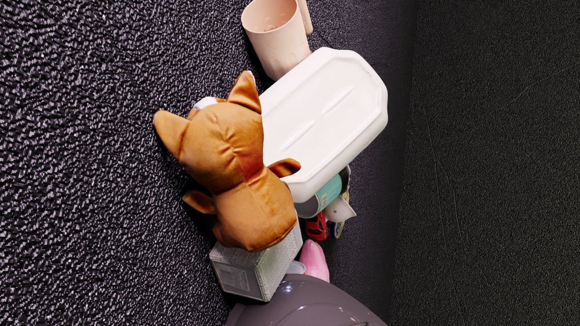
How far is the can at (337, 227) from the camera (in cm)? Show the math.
Opposite edges: (346, 191), (334, 239)
True size ≈ 12.3 cm
Size in the image = sqrt((346 - 334)^2 + (239 - 191)^2) = 49 px
Focal length ≈ 420 px
Depth = focal length * true size / size in the image = 420 * 12.3 / 49 = 105.4 cm
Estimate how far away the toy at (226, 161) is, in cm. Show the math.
Opposite edges: (198, 103), (266, 248)
True size ≈ 18.9 cm
Size in the image = sqrt((266 - 198)^2 + (248 - 103)^2) = 160 px
Depth = focal length * true size / size in the image = 420 * 18.9 / 160 = 49.6 cm
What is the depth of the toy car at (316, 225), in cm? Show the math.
Opposite edges: (320, 211), (320, 240)
True size ≈ 6.3 cm
Size in the image = 240 - 211 = 29 px
Depth = focal length * true size / size in the image = 420 * 6.3 / 29 = 91.2 cm
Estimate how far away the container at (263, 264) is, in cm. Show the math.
Opposite edges: (211, 264), (302, 241)
True size ≈ 13.3 cm
Size in the image = sqrt((302 - 211)^2 + (264 - 241)^2) = 94 px
Depth = focal length * true size / size in the image = 420 * 13.3 / 94 = 59.4 cm
